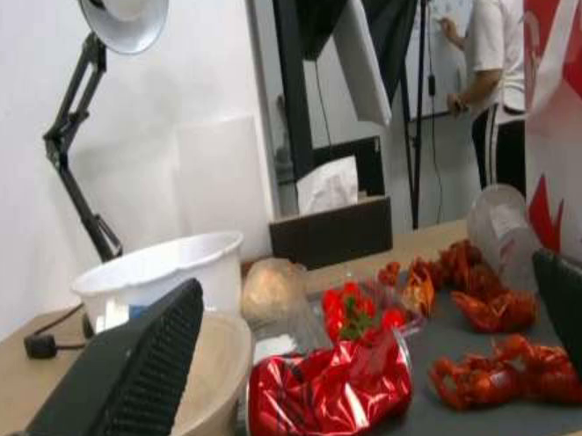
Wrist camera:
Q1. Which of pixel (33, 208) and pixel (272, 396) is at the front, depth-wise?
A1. pixel (272, 396)

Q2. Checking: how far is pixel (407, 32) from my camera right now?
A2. 142.6 centimeters

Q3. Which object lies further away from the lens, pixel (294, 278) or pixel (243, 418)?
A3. pixel (294, 278)

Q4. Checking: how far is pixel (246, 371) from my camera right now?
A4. 29.7 centimeters

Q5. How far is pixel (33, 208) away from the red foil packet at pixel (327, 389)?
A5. 75.8 centimeters

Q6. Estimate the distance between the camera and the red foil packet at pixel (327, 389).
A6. 33.5 centimeters

